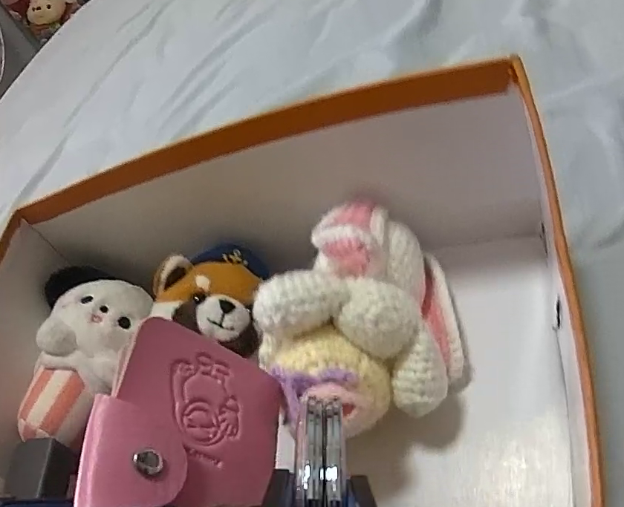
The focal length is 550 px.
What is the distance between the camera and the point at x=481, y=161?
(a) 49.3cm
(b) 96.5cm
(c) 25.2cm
c
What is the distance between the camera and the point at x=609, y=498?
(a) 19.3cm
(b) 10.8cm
a
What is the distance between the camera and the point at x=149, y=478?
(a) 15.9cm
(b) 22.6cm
a
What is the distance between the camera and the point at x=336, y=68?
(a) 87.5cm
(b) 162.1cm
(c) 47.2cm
c
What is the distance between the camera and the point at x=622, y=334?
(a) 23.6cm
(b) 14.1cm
a
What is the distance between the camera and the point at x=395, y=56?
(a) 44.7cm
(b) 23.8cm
a
